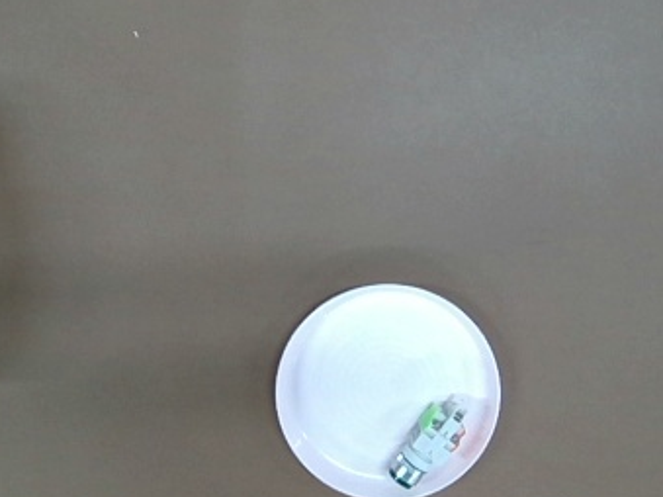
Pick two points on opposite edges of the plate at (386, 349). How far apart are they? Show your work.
Physical size ≈ 18.3 cm
Edges: (276, 393), (499, 393)
Apparent size = 499 - 276 = 223 px
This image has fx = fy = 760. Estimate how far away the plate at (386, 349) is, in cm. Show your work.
Distance from the camera = focal length · physical size / apparent size = 760 · 18.3 / 223 = 62.4 cm
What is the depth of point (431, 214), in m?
0.617
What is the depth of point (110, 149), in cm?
61.7
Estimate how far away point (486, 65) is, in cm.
60.1
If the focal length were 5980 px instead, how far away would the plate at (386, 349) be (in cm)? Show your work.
Distance from the camera = focal length · physical size / apparent size = 5980 · 18.3 / 223 = 490.7 cm
